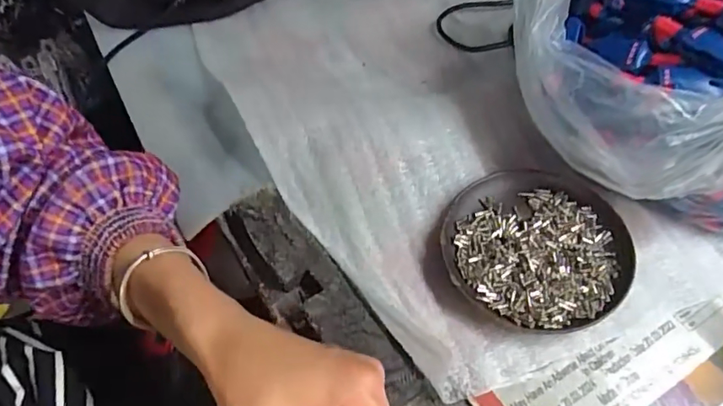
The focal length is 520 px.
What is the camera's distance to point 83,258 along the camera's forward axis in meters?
0.30

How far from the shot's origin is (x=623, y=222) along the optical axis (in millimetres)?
345

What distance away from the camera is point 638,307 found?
32.4 centimetres

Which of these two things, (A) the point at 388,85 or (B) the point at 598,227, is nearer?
(B) the point at 598,227

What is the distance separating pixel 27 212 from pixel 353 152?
0.691ft

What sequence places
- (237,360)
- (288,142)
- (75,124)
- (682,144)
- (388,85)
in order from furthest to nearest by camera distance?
(388,85), (288,142), (75,124), (682,144), (237,360)

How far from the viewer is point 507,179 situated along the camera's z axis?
371 millimetres

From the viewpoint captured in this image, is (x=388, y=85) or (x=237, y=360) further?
(x=388, y=85)

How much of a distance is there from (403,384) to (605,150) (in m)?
0.19

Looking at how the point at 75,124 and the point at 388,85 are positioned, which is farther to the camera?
the point at 388,85

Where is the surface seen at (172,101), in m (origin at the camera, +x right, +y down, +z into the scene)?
(-0.169, -0.090, 0.468)

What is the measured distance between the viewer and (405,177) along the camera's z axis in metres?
0.38

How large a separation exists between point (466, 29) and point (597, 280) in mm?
274

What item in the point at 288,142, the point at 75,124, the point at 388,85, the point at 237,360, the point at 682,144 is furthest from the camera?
the point at 388,85

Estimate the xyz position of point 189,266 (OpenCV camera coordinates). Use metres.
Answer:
(-0.096, 0.035, 0.291)

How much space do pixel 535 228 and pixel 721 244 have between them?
0.12 meters

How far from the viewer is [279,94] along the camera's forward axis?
0.44 metres

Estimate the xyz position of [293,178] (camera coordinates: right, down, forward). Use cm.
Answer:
(-5.0, -1.8, 38.5)

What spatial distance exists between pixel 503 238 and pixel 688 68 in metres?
0.15

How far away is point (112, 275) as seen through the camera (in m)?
0.30

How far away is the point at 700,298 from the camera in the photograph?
326 millimetres

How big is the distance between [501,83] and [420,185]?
0.12 meters

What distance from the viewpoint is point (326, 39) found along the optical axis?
1.631 ft
